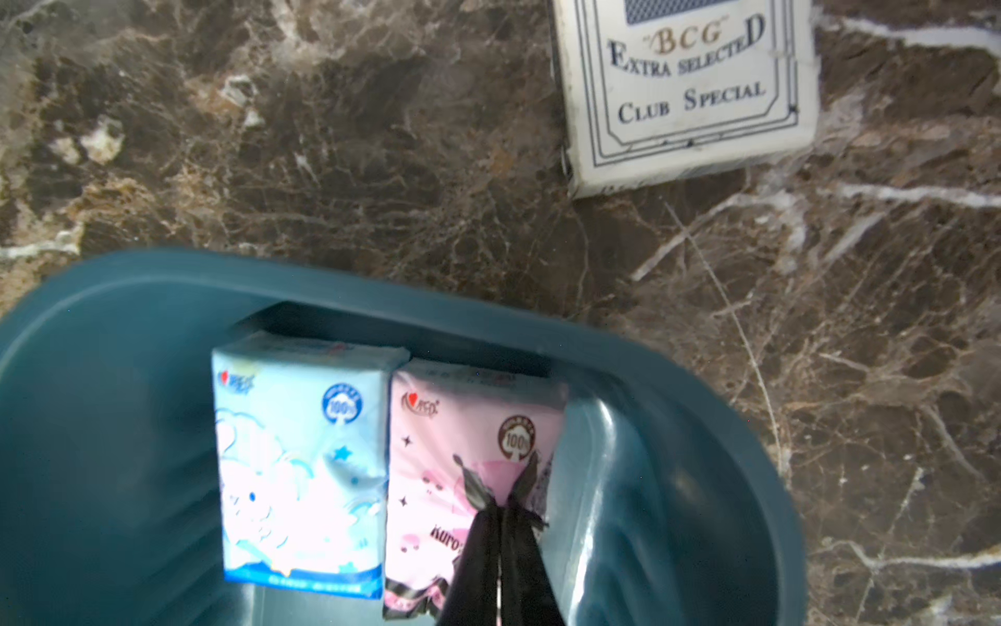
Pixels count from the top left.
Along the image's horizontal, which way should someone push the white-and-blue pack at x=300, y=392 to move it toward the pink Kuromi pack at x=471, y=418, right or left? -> right
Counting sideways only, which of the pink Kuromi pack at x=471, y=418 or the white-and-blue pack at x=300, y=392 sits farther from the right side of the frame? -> the white-and-blue pack
